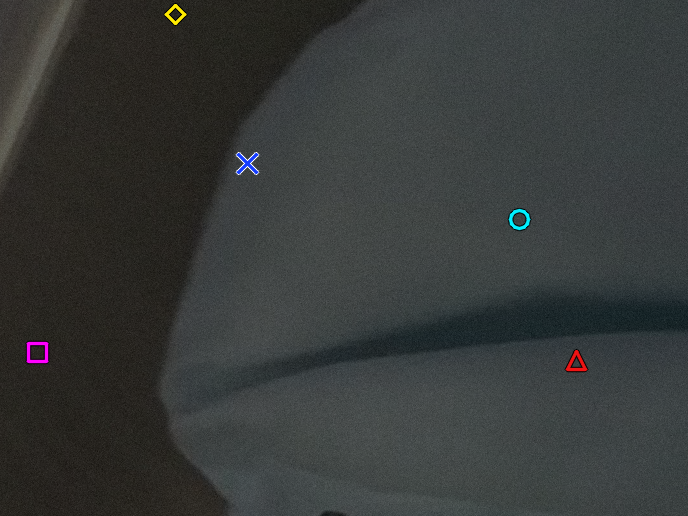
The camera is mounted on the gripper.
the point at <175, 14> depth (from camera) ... 43.4cm
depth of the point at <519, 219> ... 31.9cm
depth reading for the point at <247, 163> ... 36.3cm
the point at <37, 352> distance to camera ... 46.1cm
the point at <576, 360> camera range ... 29.8cm
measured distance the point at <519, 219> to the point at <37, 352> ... 23.0cm
